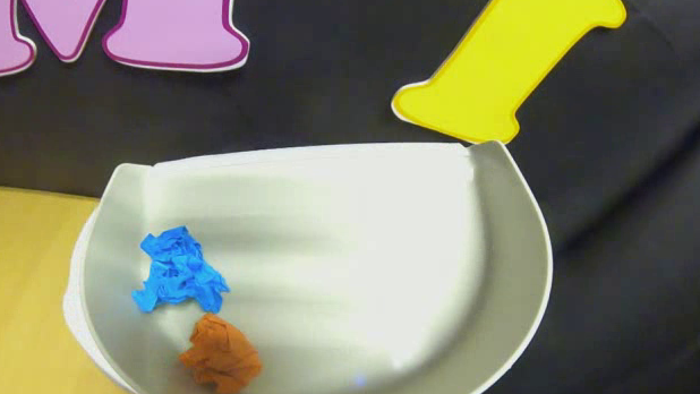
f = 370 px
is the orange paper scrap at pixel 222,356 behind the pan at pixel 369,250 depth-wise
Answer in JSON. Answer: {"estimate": false}
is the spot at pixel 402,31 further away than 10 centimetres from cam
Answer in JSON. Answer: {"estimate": true}
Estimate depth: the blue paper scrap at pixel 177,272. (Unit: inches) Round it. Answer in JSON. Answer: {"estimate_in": 6}
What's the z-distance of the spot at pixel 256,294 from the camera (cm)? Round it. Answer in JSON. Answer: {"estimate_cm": 15}
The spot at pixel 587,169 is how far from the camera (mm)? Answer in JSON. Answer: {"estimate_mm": 318}
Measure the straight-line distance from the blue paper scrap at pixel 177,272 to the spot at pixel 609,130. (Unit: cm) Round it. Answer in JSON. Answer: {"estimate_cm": 37}
